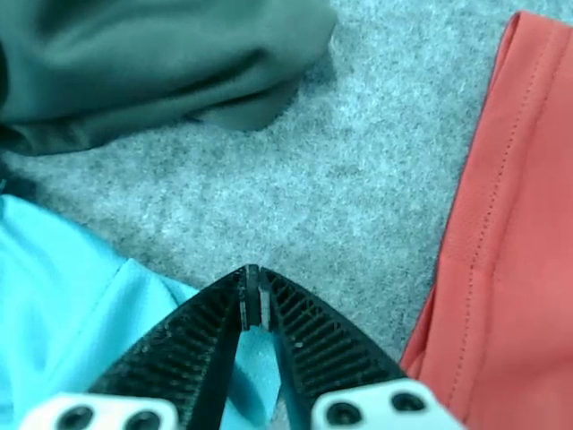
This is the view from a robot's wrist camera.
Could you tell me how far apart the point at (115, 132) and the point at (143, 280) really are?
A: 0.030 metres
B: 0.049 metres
B
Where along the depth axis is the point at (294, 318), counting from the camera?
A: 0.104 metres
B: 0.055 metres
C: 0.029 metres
A
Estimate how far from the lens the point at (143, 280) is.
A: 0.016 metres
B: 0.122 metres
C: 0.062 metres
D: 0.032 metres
B
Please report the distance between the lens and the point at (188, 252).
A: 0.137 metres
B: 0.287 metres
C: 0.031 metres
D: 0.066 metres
A
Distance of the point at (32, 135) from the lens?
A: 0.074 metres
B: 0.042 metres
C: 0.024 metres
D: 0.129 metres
D
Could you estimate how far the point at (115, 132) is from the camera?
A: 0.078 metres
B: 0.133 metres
B
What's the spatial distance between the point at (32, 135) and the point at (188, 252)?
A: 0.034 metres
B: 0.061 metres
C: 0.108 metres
B
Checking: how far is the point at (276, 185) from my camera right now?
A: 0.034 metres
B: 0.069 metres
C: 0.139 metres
C
